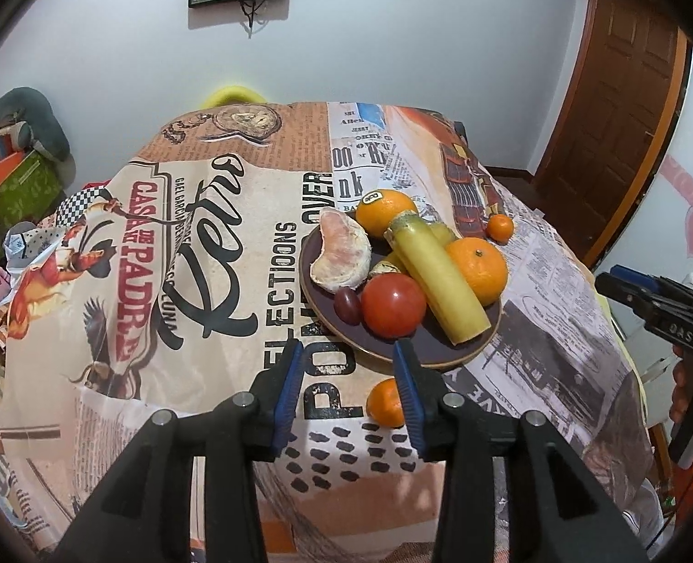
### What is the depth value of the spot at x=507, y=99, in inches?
From the viewpoint of this photo, the spot at x=507, y=99 is 51 inches away.

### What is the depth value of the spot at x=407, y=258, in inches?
From the viewpoint of this photo, the spot at x=407, y=258 is 8 inches away.

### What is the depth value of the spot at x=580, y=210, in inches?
From the viewpoint of this photo, the spot at x=580, y=210 is 57 inches away.

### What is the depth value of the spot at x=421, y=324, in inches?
From the viewpoint of this photo, the spot at x=421, y=324 is 9 inches away.

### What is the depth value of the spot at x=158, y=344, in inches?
From the viewpoint of this photo, the spot at x=158, y=344 is 7 inches away.

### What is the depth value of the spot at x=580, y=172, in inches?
From the viewpoint of this photo, the spot at x=580, y=172 is 53 inches away.

